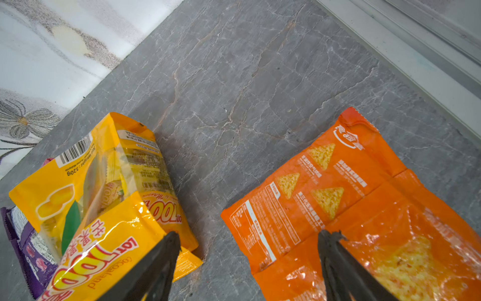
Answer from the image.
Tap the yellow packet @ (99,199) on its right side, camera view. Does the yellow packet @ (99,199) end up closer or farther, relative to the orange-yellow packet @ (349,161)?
farther
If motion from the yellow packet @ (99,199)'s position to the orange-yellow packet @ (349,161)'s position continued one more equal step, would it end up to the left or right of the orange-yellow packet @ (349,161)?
right
